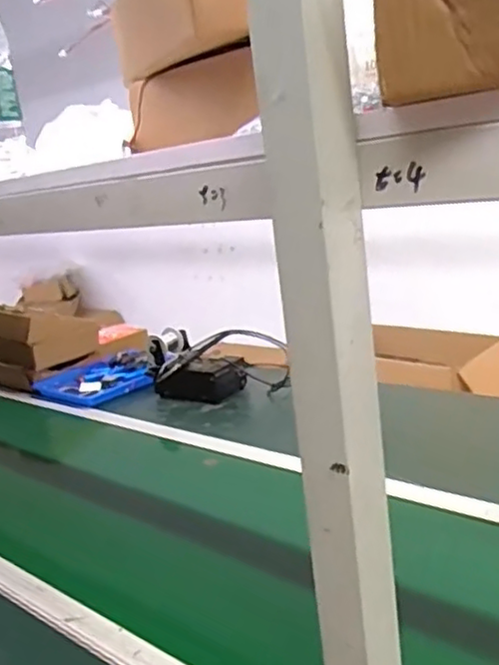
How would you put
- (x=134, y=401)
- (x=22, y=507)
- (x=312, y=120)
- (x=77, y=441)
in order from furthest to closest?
1. (x=22, y=507)
2. (x=77, y=441)
3. (x=134, y=401)
4. (x=312, y=120)

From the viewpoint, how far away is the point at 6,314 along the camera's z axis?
171.2 cm

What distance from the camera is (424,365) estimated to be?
224.1 centimetres

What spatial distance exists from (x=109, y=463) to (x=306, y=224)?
5.059 feet

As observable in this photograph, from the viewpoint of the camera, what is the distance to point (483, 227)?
2.375m

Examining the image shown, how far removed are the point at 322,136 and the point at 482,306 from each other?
7.190 ft

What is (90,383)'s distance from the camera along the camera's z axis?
5.385ft

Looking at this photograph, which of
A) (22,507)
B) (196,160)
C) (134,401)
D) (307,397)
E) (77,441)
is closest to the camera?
(307,397)

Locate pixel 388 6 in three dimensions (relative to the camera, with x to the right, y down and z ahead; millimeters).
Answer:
(70, -163, 336)

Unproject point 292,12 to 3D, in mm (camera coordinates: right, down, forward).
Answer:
(23, -169, 354)

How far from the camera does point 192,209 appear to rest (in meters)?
0.495

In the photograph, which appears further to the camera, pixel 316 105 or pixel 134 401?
pixel 134 401

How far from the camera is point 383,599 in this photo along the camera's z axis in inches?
18.18

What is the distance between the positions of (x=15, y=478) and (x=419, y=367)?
51.63 inches

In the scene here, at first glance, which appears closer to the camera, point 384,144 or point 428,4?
point 428,4

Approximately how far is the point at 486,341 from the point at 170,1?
1932 millimetres

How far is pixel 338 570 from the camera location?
0.450m

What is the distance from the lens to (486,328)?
2.415 m

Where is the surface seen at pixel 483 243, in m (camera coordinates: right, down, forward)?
(0.829, -0.316, 2.382)

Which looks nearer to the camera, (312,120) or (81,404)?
(312,120)

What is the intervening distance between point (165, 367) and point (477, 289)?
1.408 meters

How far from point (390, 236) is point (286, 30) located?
2.161 meters

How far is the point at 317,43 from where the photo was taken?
0.363 metres
